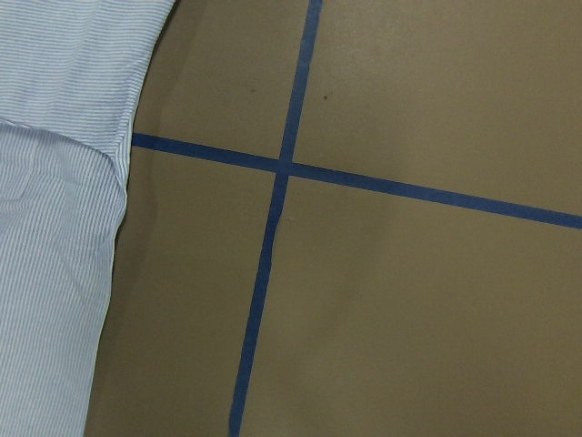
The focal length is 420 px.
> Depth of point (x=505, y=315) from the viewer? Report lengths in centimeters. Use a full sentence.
The z-distance from the camera to point (x=505, y=315) is 32.1cm.
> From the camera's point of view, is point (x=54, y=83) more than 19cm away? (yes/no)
yes
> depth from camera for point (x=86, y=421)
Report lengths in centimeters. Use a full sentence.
Point (x=86, y=421) lies at roughly 30.9cm from the camera.
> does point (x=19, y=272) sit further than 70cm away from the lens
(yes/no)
no
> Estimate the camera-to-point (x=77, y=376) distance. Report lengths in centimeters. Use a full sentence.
Point (x=77, y=376) lies at roughly 30.6cm from the camera.
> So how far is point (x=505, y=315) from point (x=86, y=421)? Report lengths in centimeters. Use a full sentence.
Point (x=505, y=315) and point (x=86, y=421) sit about 32.4cm from each other.
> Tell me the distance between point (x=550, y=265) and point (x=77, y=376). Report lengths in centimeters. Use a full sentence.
The straight-line distance between point (x=550, y=265) and point (x=77, y=376) is 36.4cm.
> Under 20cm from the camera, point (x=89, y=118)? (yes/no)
no
